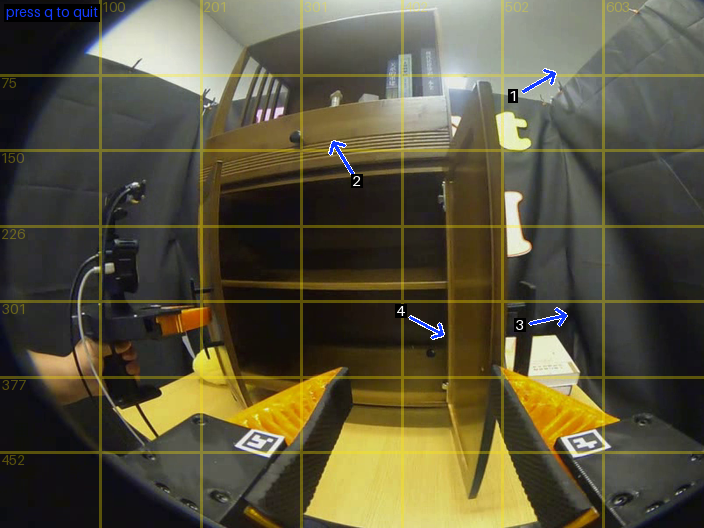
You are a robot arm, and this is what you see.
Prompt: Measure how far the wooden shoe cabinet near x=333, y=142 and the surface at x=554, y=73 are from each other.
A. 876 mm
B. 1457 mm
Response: B.

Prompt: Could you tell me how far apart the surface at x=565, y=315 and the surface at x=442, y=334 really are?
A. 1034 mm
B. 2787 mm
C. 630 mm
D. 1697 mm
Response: C.

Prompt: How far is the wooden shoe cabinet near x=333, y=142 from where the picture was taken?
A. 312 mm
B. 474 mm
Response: B.

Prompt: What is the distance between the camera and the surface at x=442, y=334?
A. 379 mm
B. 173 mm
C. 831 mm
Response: C.

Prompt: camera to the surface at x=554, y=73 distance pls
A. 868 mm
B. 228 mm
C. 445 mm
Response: A.

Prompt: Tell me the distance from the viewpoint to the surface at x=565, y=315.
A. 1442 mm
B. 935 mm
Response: B.

